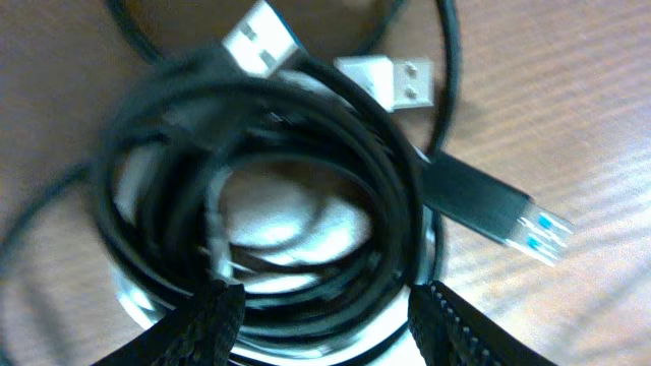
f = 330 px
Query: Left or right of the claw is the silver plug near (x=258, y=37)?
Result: left
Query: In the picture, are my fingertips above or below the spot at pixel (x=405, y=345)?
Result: above
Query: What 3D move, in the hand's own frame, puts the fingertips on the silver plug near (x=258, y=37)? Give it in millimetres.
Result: left: 19 mm, up: 68 mm, forward: 35 mm
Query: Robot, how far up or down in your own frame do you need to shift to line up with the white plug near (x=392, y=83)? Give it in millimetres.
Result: up: 54 mm
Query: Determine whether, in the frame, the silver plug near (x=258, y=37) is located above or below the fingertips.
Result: above
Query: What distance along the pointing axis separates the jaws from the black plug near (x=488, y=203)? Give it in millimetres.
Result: 37 mm
